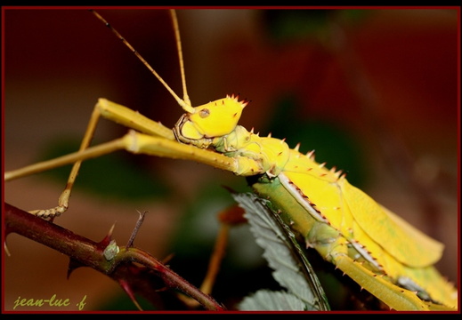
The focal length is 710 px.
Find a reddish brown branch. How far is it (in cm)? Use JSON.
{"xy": [101, 262], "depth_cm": 18.1}
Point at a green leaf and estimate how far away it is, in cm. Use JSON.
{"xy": [280, 261], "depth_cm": 21.4}
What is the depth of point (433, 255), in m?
0.257
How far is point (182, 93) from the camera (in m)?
0.215
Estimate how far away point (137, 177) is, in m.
0.275
